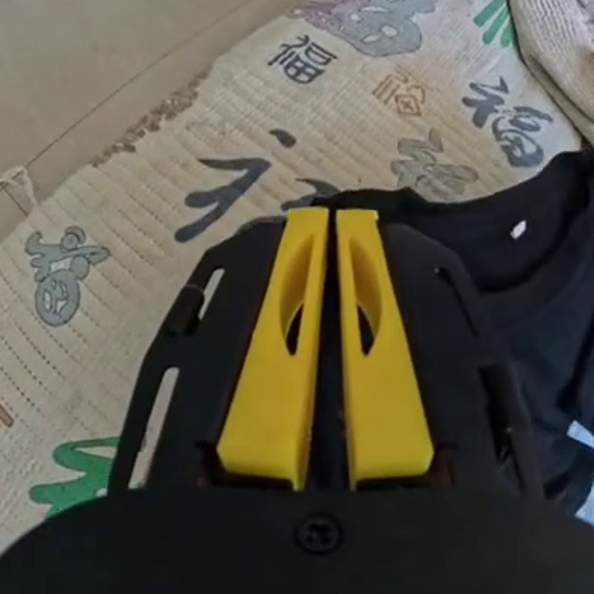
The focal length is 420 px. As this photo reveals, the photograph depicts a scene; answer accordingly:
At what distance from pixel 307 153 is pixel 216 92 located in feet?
0.280

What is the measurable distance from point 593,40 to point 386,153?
363mm

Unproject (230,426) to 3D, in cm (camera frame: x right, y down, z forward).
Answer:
(-1.1, 2.3, 7.2)

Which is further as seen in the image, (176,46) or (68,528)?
(176,46)

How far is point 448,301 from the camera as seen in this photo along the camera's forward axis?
0.289ft

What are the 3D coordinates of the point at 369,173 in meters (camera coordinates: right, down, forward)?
(0.054, -0.091, 0.300)

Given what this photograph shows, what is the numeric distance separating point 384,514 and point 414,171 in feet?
0.972

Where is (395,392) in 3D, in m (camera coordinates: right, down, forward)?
(0.017, 0.017, 0.075)

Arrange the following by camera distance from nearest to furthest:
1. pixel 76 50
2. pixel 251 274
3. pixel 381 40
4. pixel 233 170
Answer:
pixel 251 274 → pixel 233 170 → pixel 381 40 → pixel 76 50

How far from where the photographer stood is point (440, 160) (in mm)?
318

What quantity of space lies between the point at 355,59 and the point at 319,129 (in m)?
0.087

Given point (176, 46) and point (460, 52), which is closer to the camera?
point (460, 52)

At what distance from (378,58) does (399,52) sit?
0.026 m

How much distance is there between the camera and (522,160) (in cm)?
33.9

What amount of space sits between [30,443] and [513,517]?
25.6 cm

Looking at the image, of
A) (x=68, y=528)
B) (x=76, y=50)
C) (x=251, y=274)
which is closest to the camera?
(x=68, y=528)

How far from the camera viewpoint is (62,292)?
0.245 m

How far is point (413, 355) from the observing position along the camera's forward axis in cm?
8.0

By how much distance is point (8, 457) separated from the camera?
8.47 inches

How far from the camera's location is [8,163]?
24.82 inches

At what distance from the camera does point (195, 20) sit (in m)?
0.753

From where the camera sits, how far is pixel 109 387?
239 millimetres

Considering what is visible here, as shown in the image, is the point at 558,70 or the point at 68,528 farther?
the point at 558,70
